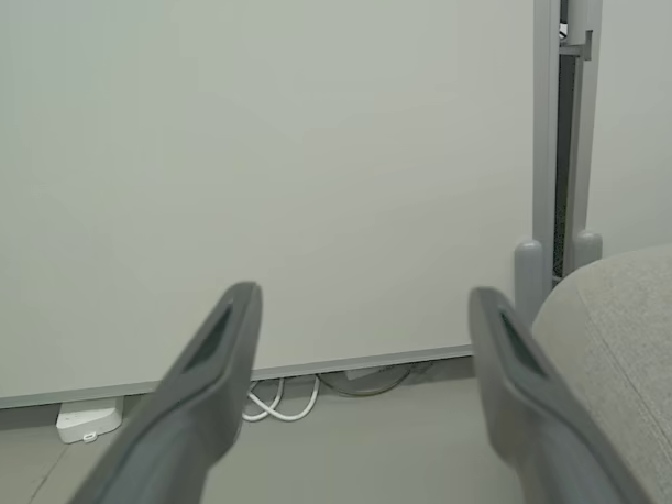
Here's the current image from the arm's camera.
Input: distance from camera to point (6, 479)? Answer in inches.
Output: I'd estimate 31.7 inches.
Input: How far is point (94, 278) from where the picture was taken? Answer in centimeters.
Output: Point (94, 278) sits about 76.2 centimeters away.
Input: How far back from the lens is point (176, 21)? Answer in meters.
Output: Depth: 0.620 meters.
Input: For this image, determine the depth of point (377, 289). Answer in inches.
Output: 29.7 inches, roughly.
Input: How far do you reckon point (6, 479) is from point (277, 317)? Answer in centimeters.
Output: roughly 47.7 centimeters
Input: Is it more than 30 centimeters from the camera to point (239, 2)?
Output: Yep.
